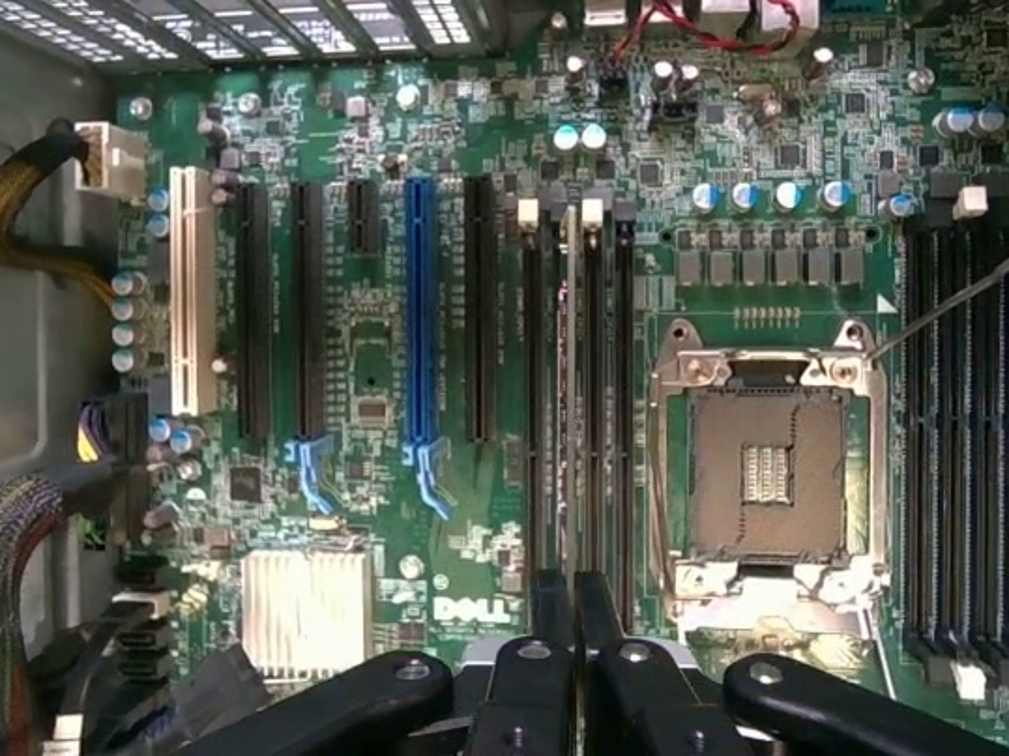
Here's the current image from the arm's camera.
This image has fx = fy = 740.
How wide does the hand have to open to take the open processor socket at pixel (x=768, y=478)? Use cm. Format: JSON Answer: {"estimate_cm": 7.7}
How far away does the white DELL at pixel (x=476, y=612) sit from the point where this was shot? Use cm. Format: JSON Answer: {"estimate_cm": 25.8}
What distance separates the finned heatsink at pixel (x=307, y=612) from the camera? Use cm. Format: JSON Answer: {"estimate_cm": 25.5}
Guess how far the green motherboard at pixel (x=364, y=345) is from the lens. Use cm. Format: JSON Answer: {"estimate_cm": 26.2}
